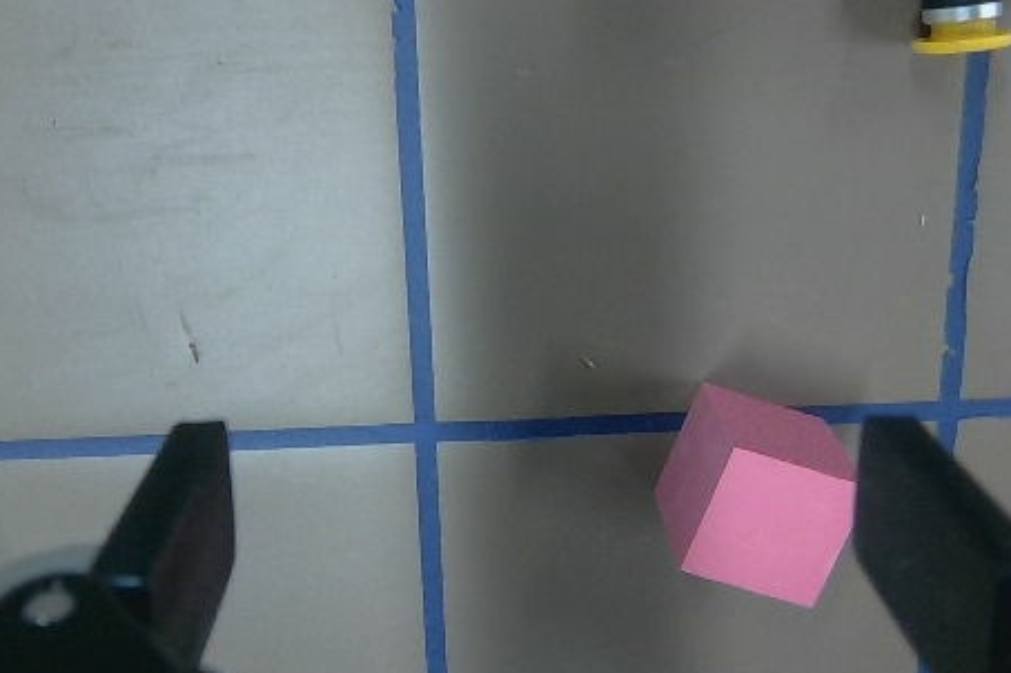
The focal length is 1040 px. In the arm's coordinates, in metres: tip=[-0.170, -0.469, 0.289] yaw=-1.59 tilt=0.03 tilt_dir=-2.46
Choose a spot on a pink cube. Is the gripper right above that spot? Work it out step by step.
Pink cube: at (758, 478)
Where the gripper would land: (498, 126)
Offset right in the picture ≈ 0.100 m
Offset up in the picture ≈ -0.132 m
Picture right, in the arm's axes = (cos(yaw), sin(yaw)) = (cos(-1.59), sin(-1.59)) = (-0.019, -1.000)
Picture up, in the arm's axes = (-sin(yaw), cos(yaw)) = (1.000, -0.019)
Move = offset right × picture right + offset up × picture up = 0.100 × (-0.019, -1.000) + (-0.132) × (1.000, -0.019) = (-0.134, -0.097) m
New position = tip + move = (-0.170, -0.469) + (-0.134, -0.097) = (-0.304, -0.566) m
Distance to move = √((-0.134)² + (-0.097)²) = 0.165 m
Lined up (within 0.02 m)? 0.165 ≥ 0.02, so no
